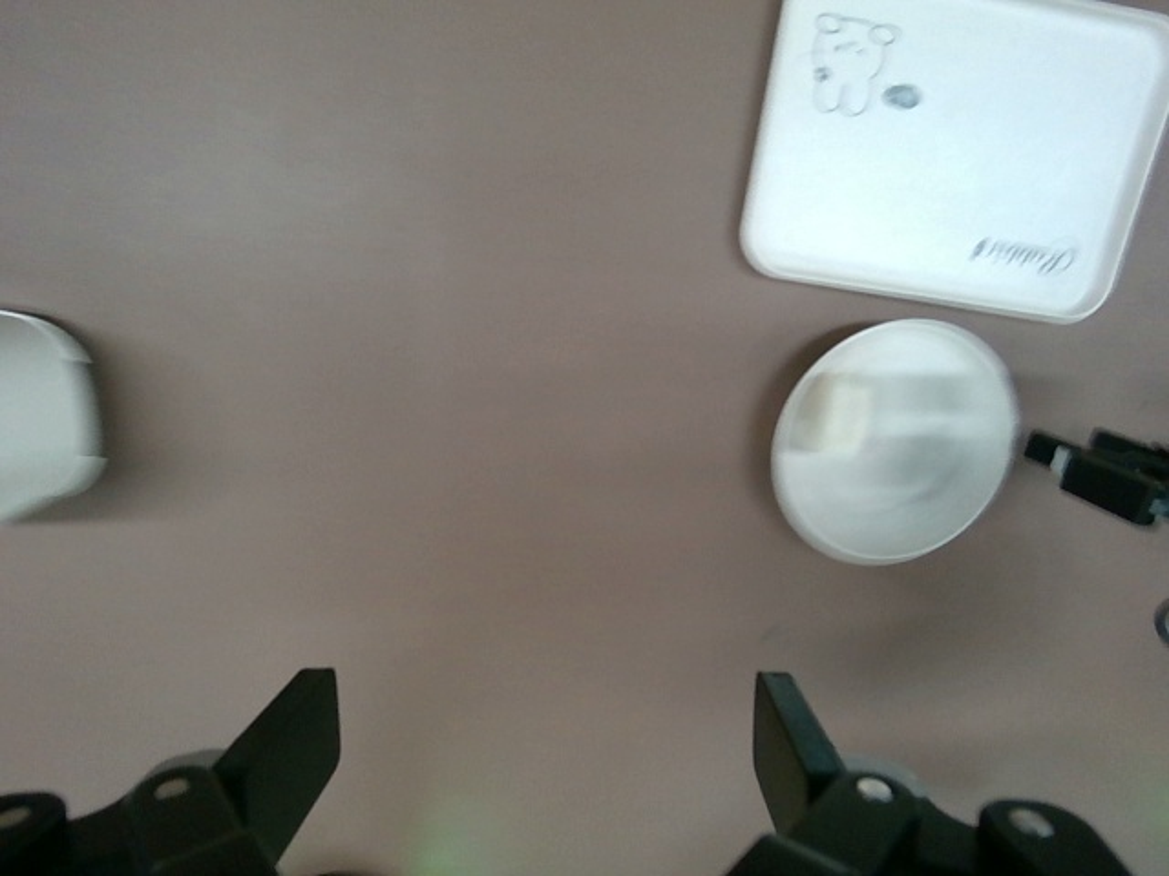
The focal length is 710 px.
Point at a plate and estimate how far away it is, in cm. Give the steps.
Pixel: (912, 458)
Opposite edges: (800, 536), (989, 346)
Span in the image = √((989 − 800)² + (536 − 346)²) = 268 px
Real span ≈ 21.6 cm
Distance = focal length × real span / span in the image = 710 × 21.6 / 268 = 57.2 cm
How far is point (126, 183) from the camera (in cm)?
48.1
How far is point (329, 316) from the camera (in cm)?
51.7
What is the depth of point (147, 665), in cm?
57.4
